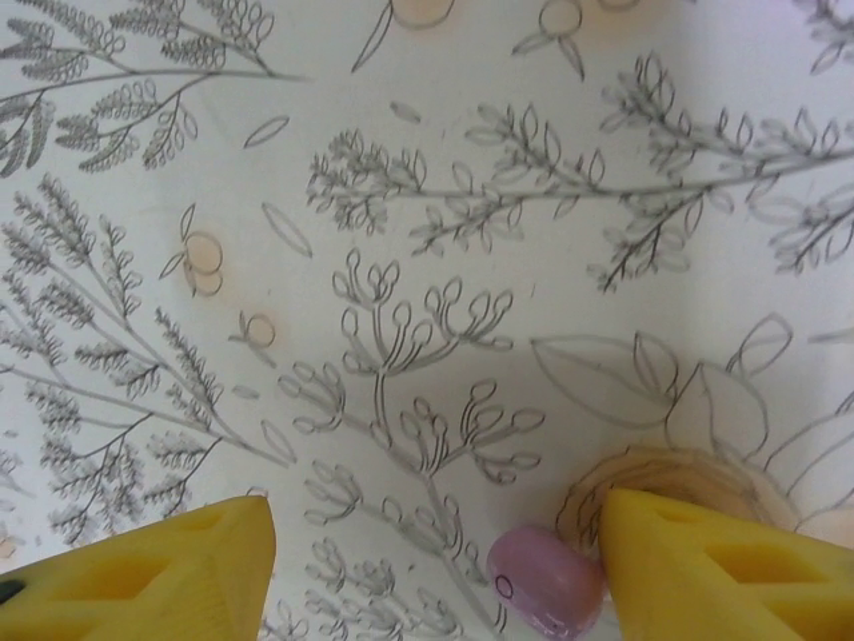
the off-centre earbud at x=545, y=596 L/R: Right
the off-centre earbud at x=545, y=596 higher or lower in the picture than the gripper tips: Lower
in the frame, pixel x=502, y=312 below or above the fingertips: Above
